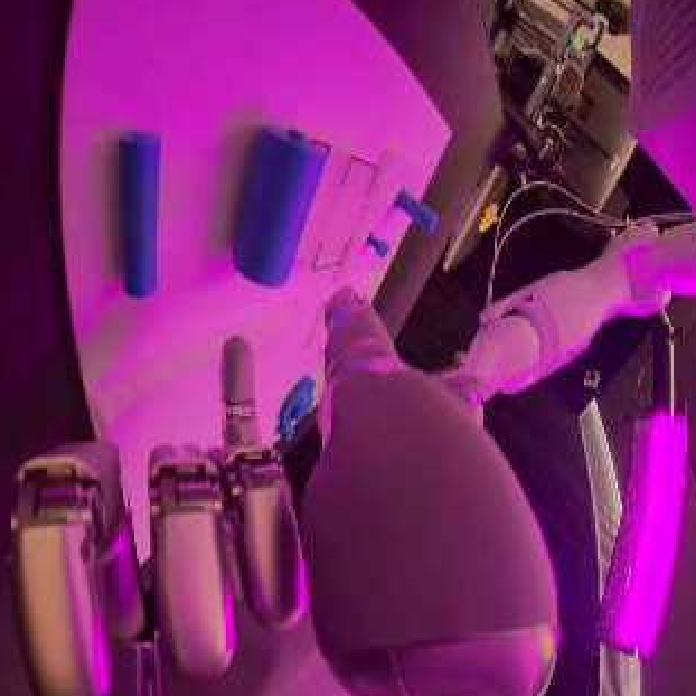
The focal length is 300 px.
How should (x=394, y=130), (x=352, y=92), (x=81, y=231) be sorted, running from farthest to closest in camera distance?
(x=394, y=130) > (x=352, y=92) > (x=81, y=231)

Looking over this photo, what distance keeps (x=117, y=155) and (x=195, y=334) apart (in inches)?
3.91

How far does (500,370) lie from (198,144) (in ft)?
1.287

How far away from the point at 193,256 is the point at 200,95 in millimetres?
63

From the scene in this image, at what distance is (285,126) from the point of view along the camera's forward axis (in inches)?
5.60

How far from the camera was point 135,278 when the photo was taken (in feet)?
0.317

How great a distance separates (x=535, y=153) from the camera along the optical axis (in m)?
0.570

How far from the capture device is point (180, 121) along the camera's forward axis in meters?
0.094

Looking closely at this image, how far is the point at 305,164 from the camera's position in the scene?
0.407ft

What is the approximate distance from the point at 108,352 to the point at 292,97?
133 mm

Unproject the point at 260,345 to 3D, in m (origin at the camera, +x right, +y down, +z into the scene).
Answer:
(-0.071, -0.002, 0.240)

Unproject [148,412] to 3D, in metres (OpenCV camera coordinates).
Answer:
(-0.121, 0.028, 0.155)

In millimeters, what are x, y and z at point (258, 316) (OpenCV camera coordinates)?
(-65, -19, 216)

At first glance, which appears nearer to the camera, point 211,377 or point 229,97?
point 229,97

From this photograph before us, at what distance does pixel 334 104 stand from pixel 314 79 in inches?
0.99

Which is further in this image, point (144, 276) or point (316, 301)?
point (316, 301)

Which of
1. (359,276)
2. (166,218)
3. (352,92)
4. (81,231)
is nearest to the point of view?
(81,231)

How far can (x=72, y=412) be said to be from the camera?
10.7cm

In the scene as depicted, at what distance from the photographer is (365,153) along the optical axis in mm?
219

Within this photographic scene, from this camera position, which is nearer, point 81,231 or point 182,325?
point 81,231

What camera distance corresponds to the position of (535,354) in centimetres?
38.2

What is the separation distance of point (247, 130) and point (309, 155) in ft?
0.106

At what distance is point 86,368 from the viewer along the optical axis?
10.2 centimetres
